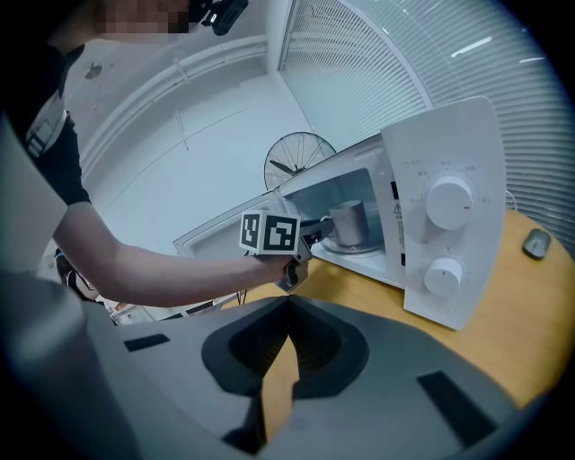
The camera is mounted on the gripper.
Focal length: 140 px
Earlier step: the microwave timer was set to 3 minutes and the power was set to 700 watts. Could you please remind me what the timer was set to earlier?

3 minutes

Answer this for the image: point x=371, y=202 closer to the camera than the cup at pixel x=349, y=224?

No

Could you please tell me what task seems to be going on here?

A cup is being placed into or taken out of a microwave.

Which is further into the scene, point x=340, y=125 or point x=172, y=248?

Point x=172, y=248

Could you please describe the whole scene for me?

A white microwave with its door open sits on a wooden-coloured table, next to a computer mouse. A person's arm reaches towards a cup inside the microwave, holding a device with a black-and-white marker cube on it. Dark gripper jaws are in the foreground, with white walls and window blinds behind.

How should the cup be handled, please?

Grip it gently and keep it upright.

